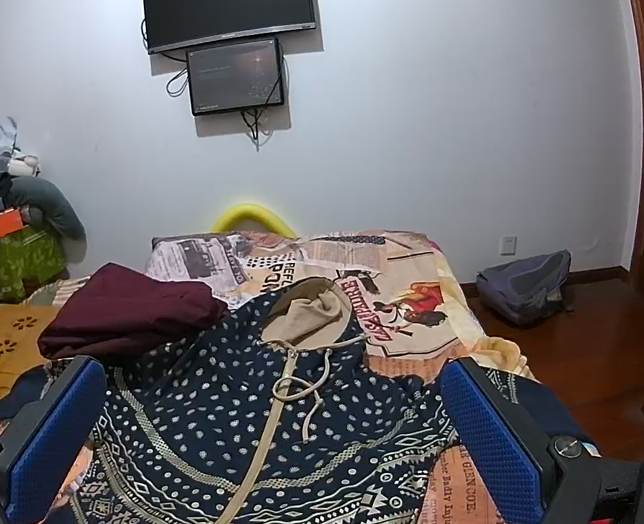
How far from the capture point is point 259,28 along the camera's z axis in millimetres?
1371

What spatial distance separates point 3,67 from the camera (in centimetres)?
139.9

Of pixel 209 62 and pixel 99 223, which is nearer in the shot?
pixel 209 62

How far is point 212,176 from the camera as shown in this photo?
65.63 inches

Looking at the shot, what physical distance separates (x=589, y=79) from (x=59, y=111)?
8.568 ft

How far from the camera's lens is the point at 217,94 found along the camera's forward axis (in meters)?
1.466

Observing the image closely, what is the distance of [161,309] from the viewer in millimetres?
544

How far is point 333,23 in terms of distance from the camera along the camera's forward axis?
1.434 meters

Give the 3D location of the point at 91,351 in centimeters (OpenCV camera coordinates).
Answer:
(-33.1, 13.3, 50.2)

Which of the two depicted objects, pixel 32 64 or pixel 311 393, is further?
pixel 32 64

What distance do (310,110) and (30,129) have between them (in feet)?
4.617

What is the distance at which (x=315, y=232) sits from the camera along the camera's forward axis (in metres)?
1.772

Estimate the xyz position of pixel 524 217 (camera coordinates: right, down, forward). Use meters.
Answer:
(0.991, -0.206, 1.756)

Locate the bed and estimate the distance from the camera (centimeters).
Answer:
(419,274), 93.2 centimeters

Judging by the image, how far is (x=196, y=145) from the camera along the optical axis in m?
1.613

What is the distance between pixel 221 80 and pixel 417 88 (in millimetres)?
814

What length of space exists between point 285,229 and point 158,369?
1239 millimetres

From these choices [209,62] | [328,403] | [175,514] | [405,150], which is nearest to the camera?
[175,514]
